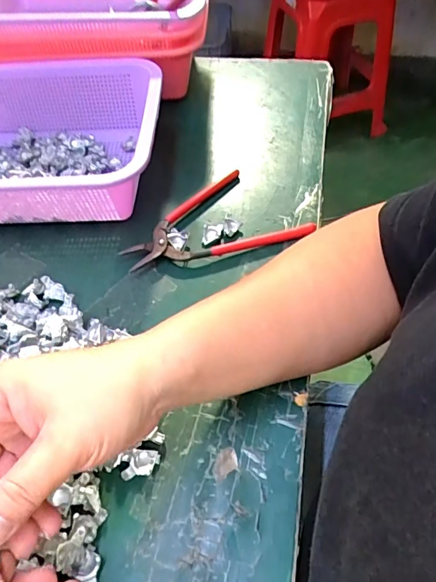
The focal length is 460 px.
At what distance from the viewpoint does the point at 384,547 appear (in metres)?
0.176

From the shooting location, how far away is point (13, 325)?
0.345m

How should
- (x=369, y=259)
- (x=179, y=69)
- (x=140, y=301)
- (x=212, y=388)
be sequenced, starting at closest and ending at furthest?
(x=212, y=388) → (x=369, y=259) → (x=140, y=301) → (x=179, y=69)

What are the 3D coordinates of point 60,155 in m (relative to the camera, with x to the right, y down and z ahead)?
(-0.159, -0.136, 0.466)

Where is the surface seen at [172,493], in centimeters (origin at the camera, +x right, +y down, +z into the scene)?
(-2.9, 12.7, 28.9)

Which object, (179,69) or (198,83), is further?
(198,83)

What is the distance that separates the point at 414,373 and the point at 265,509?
0.138 meters

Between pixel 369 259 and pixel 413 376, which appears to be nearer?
pixel 413 376

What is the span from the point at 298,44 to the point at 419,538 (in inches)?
61.74

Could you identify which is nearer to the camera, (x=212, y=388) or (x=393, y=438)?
(x=393, y=438)

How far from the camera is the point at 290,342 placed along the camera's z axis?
10.86 inches

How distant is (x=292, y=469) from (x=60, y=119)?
1.379 feet

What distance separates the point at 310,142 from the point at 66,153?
25.6 centimetres

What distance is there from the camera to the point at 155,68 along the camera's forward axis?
44.9cm

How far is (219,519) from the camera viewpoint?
0.276m

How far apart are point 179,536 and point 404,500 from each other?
0.150m

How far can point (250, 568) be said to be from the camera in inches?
10.26

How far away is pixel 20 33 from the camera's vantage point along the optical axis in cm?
46.1

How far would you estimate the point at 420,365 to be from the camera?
197mm

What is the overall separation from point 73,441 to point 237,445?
0.420 ft

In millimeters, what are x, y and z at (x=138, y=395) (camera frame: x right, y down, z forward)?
(-39, 51, 227)

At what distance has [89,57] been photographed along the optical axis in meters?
0.466

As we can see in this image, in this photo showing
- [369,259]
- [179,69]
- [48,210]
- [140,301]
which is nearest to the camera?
[369,259]
